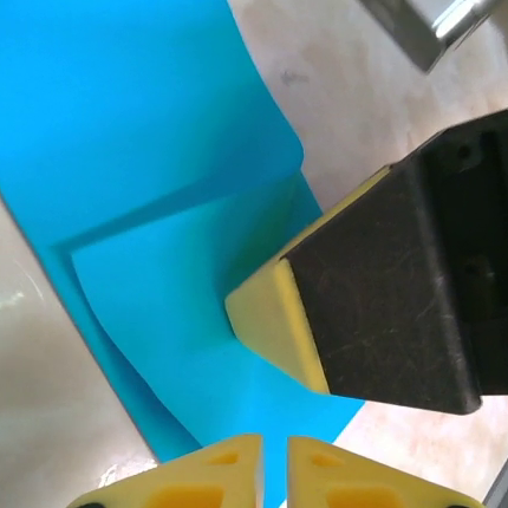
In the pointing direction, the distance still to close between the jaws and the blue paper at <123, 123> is 6.6 cm.
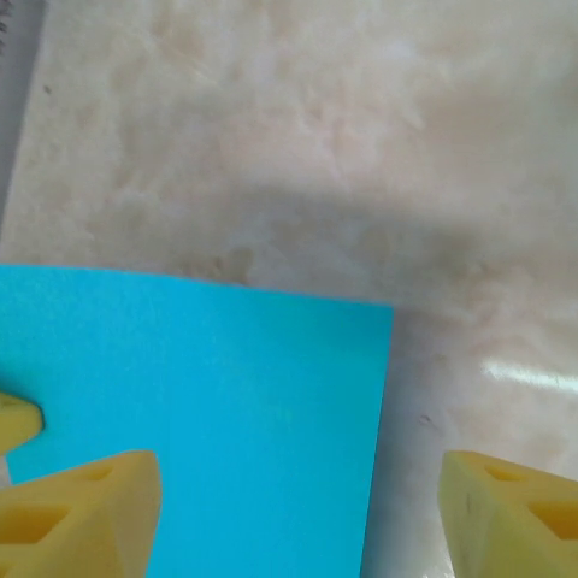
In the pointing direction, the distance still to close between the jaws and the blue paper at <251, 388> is 7.9 cm.
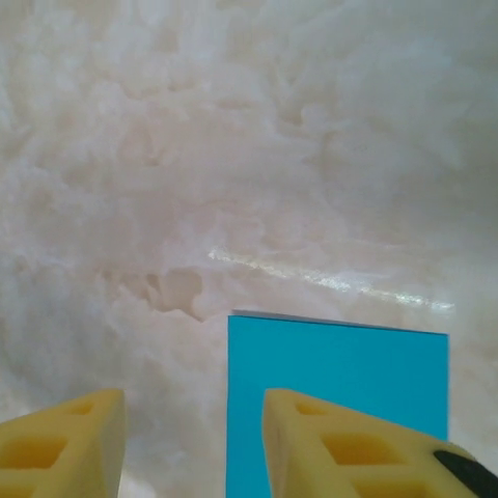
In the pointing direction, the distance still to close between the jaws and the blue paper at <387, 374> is 6.0 cm.
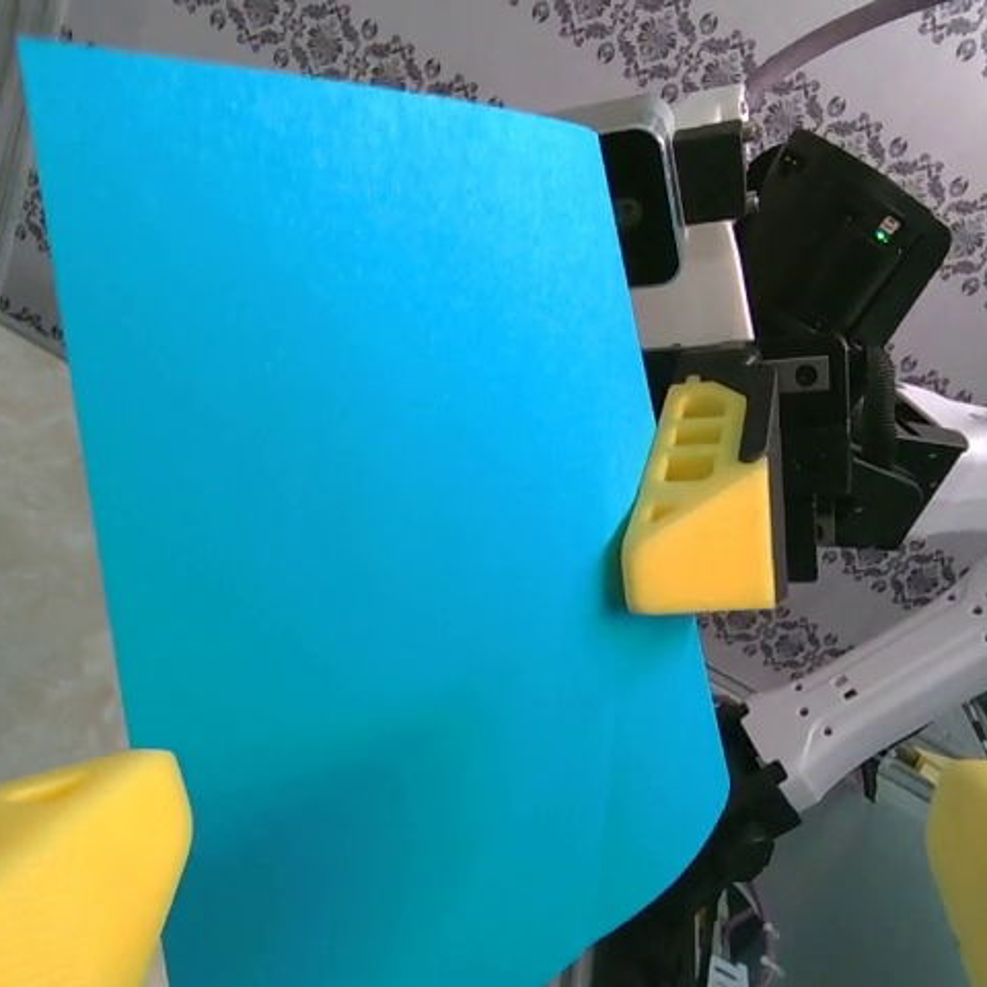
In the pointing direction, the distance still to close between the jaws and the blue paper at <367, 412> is 4.6 cm.
